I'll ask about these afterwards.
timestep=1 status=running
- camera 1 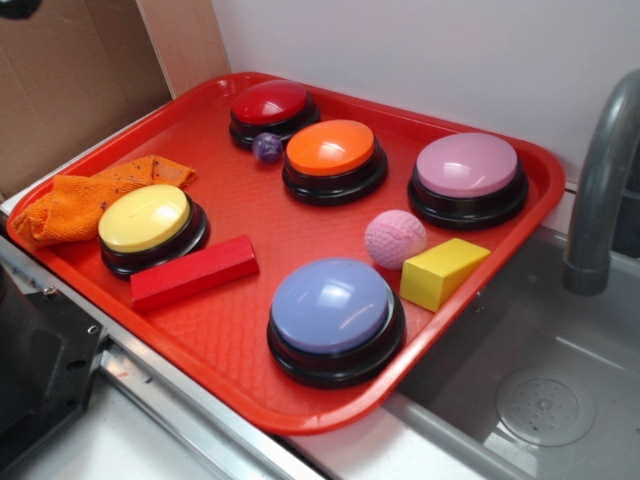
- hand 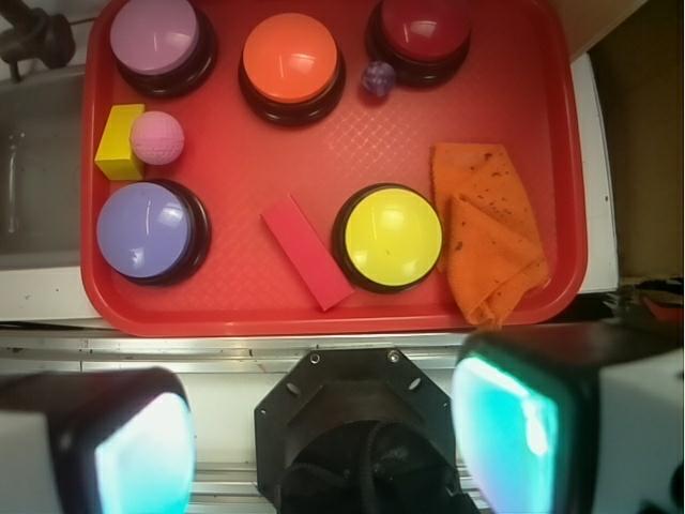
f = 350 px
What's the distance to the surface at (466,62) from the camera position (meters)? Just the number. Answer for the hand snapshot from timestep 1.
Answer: 0.301
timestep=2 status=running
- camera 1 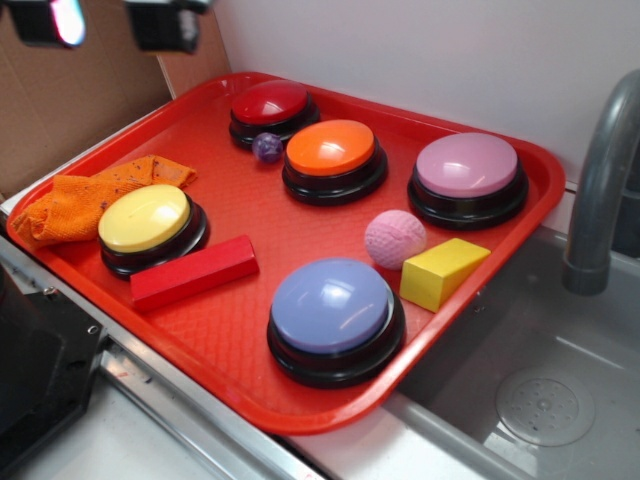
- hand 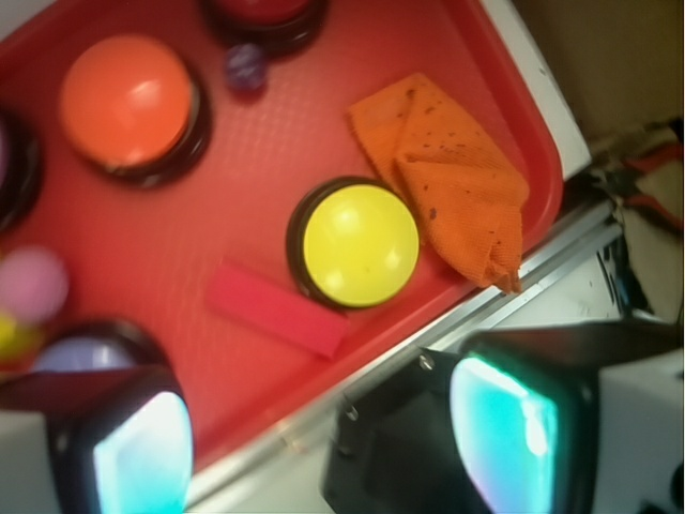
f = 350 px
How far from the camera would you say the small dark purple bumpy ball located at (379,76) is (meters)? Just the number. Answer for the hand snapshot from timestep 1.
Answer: 0.273
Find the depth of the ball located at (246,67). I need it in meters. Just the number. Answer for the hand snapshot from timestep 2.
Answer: 0.205
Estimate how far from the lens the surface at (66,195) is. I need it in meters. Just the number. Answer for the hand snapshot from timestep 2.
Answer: 0.214
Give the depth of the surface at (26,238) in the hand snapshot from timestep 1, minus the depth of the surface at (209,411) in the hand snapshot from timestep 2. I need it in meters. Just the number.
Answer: 0.051
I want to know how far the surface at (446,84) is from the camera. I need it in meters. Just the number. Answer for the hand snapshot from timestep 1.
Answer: 0.299
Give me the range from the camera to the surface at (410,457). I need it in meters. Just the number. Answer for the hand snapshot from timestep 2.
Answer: 0.218
